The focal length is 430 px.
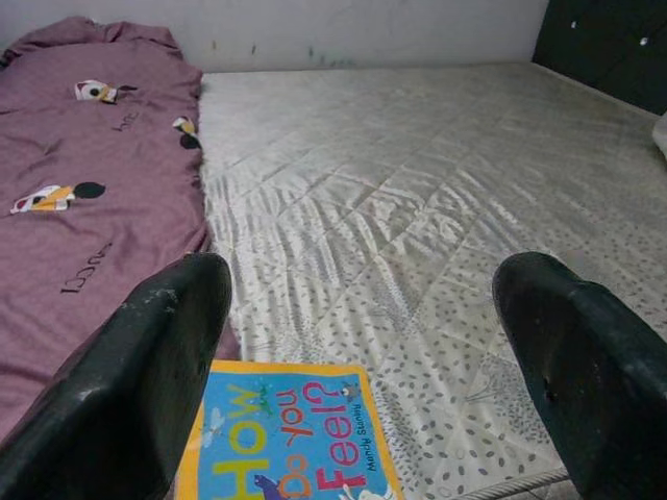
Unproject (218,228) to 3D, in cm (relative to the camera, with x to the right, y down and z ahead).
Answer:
(-18.6, -3.8, 65.7)

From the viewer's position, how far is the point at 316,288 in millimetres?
559

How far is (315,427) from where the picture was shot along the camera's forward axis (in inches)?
15.05

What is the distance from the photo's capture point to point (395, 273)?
1.933 ft

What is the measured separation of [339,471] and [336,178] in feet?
1.792

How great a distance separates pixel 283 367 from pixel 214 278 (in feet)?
1.143

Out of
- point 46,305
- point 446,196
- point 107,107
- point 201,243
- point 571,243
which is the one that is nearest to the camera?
point 46,305

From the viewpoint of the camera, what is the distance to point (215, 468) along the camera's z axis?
0.327 metres

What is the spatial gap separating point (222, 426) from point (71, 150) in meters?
0.675

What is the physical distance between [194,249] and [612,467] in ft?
1.830

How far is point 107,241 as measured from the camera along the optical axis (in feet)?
1.891

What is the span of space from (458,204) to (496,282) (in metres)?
0.667

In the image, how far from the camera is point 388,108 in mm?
1104

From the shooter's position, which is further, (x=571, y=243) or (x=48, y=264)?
(x=571, y=243)

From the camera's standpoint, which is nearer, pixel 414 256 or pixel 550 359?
pixel 550 359

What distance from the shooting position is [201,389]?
88 mm

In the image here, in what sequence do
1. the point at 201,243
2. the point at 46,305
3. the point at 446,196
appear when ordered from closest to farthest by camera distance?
the point at 46,305
the point at 201,243
the point at 446,196

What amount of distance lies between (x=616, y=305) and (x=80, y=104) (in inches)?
43.66

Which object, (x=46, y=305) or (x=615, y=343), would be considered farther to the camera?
(x=46, y=305)

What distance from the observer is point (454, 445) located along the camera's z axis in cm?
39.9

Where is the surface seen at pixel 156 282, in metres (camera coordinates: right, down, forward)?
(-0.033, 0.005, 0.076)

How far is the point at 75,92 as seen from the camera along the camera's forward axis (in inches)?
37.67

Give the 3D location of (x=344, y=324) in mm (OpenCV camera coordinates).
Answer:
(9, 87, 512)
